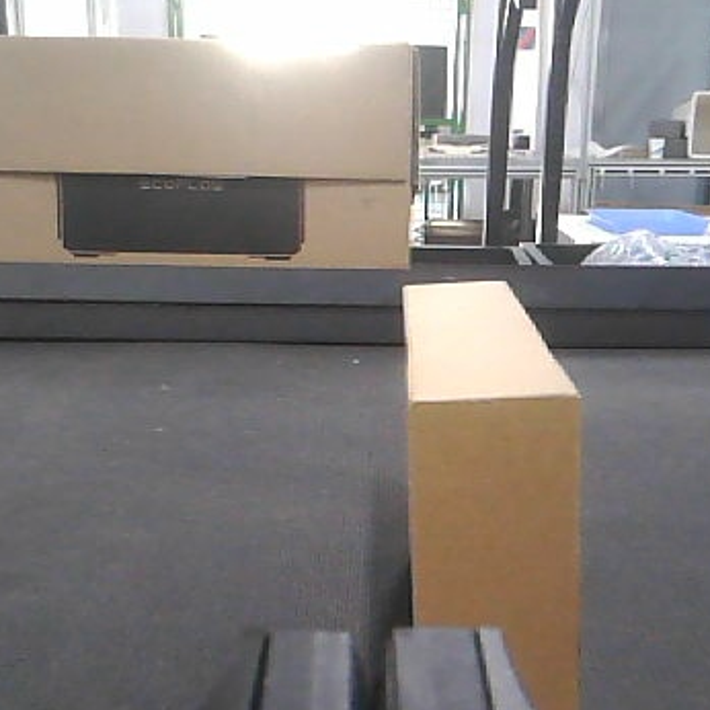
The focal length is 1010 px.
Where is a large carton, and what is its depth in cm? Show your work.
Location: (491, 399)
Edges: (412, 524), (578, 520)
Size in pixels = sqrt((578 - 412)^2 + (524 - 520)^2) = 166 px
True size ≈ 5.5 cm
Distance = focal length * true size / size in pixels = 1010 * 5.5 / 166 = 33.5 cm
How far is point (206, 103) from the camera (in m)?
1.009
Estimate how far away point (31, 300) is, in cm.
103.3
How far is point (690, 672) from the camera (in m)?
0.448
